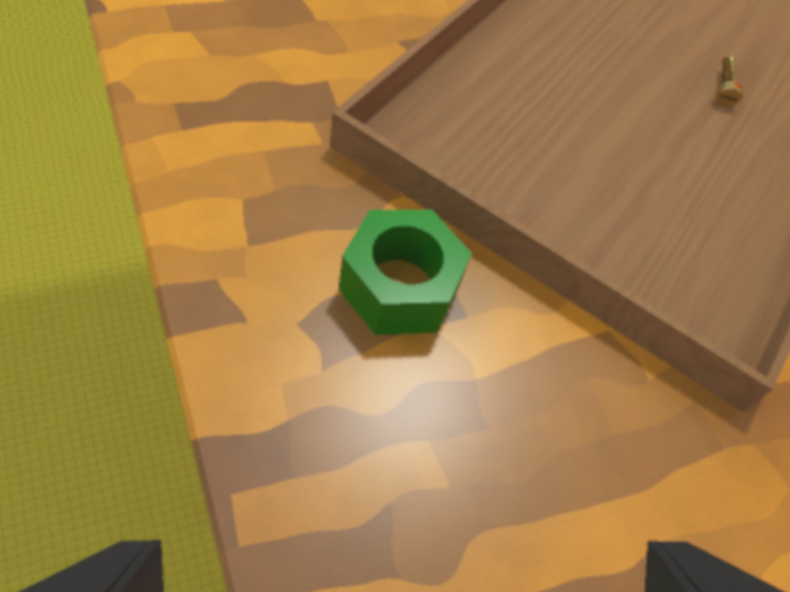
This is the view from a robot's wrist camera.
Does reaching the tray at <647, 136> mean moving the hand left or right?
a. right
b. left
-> a
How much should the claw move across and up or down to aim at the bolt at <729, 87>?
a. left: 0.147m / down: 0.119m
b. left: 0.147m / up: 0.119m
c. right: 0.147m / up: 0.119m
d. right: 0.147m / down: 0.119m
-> c
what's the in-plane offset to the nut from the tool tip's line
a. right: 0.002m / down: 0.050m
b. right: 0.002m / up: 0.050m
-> b
